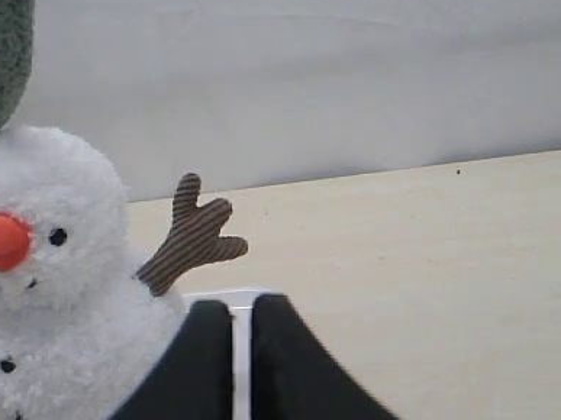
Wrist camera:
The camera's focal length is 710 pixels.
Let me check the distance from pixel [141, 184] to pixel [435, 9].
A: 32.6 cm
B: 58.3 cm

A: 32.6 cm

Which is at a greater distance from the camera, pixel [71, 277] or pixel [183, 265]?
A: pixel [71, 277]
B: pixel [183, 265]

B: pixel [183, 265]

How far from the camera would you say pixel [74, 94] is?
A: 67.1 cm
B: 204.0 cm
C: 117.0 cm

A: 67.1 cm

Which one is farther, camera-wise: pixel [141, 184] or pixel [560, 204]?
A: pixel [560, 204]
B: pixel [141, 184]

B: pixel [141, 184]

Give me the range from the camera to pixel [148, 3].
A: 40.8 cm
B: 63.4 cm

B: 63.4 cm

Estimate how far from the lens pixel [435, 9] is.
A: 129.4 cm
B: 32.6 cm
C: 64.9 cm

C: 64.9 cm

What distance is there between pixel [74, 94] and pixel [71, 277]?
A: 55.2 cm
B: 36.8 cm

B: 36.8 cm

